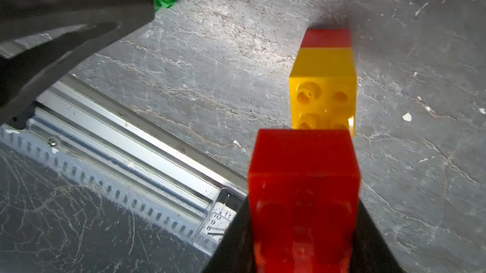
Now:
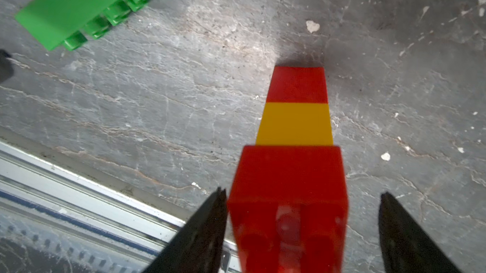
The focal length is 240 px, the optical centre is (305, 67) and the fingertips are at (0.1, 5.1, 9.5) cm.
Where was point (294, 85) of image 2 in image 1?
[320, 38]
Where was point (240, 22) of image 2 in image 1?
out of view
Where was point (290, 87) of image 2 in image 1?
[317, 39]
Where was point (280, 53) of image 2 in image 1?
[308, 17]
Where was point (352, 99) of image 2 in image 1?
[373, 59]
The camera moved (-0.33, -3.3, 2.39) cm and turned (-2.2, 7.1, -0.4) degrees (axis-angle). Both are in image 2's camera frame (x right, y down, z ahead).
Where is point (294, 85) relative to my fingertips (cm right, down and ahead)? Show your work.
Same point in image 1: (320, 38)
Lens distortion: small
Without the rotation = (320, 38) rotated by (2.2, -7.1, 0.4) degrees = (290, 29)
Parallax in y = 29 - 85 = -56 px
Pixels from centre = 29 - 67 = -38 px
Depth = (focal length * move down - pixels from centre * move ahead) / parallax = (240 * (-3.3) - (-38) * 2.39) / (-56) = (-792 - (-90.82)) / (-56) = -701.18 / (-56) = 12.5 cm
Right of the camera = (x - centre x) * depth / focal length = (294 - 305) * 12.5 / 240 = -0.6 cm
Down from the camera = (y - centre y) * depth / focal length = (85 - 67) * 12.5 / 240 = 0.9 cm
Offset = (right, down, depth) - fingertips = (-0.6, 0.9, 12.5) - (0.1, 5.1, 9.5) = (-0.7, -4.2, 3.0) cm
Between the fingers? no
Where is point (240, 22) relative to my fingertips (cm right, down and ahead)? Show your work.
Same point in image 1: out of view, so can't triangulate
Depth by eye ≈ 14.1 cm
Right of the camera = (x - centre x) * depth / focal length = (240 - 305) * 14.1 / 240 = -3.8 cm
Down from the camera = (y - centre y) * depth / focal length = (22 - 67) * 14.1 / 240 = -2.6 cm
Offset = (right, down, depth) - fingertips = (-3.8, -2.6, 14.1) - (0.1, 5.1, 9.5) = (-3.9, -7.7, 4.6) cm
Between the fingers? no
